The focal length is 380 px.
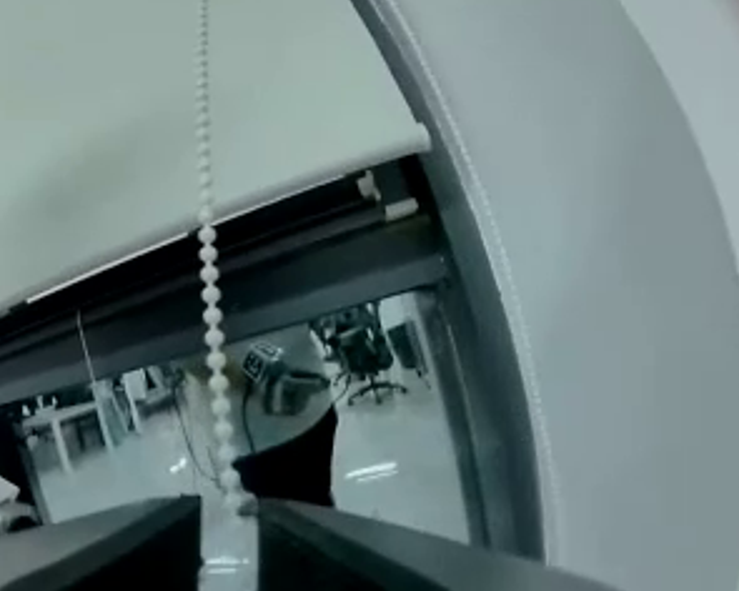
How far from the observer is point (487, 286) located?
1.199 ft

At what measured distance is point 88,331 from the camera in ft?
1.225

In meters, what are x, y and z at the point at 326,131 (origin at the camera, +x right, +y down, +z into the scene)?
(-0.031, -0.143, 0.322)

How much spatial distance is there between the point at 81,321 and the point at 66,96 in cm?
27.6

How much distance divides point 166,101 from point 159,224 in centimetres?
12.8

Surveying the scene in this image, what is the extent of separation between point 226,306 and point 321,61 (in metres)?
0.266

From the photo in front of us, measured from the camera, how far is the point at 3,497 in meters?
0.117

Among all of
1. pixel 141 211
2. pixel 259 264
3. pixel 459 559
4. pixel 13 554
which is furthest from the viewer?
pixel 259 264

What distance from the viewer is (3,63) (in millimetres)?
298

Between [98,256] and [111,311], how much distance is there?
0.110 m

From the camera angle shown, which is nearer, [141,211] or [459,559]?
[459,559]

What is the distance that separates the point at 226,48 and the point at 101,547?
0.406m

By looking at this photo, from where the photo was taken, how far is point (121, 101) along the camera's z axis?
307 millimetres

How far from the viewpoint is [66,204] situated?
0.295 m

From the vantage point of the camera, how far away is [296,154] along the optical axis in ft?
1.045

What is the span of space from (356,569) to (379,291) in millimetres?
343

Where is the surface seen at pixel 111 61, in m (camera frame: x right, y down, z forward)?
(-0.254, -0.265, 0.308)

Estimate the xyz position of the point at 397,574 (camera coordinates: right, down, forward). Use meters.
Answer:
(0.009, 0.052, 0.065)

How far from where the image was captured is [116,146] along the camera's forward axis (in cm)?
30.3

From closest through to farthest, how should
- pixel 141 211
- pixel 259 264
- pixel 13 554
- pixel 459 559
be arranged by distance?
pixel 13 554, pixel 459 559, pixel 141 211, pixel 259 264

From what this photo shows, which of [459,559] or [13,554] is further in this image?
[459,559]

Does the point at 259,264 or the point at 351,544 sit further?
the point at 259,264

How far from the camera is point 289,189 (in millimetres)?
320
